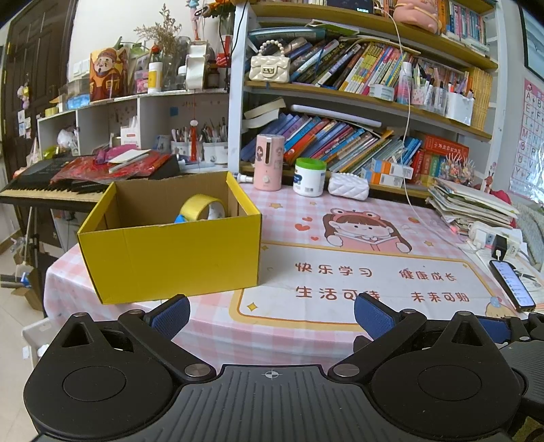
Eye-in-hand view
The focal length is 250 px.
Estimate how far from the lens the white pouch at [267, 68] is. Give it in centimeters. Answer in JSON. -> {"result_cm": 65.5}
What's the z-distance of the box at [138, 257] from the camera, in centimeters? Answer in JSON. -> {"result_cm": 28.4}
will need to grip the pink container at [269, 152], how wide is it
Give it in centimeters. Answer in JSON. -> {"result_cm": 8.1}
I'd like to know the distance between the white pouch at [267, 68] and the white jar at [308, 180]. Give it in centimeters. Answer in JSON. -> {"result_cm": 37.7}
